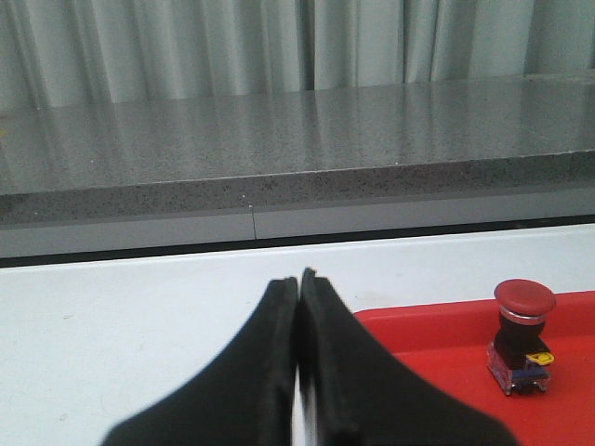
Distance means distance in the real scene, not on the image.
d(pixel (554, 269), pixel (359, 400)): 48.6 centimetres
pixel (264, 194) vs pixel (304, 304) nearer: pixel (304, 304)
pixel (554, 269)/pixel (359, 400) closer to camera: pixel (359, 400)
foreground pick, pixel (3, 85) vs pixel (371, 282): pixel (371, 282)
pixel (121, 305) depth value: 48.3 centimetres
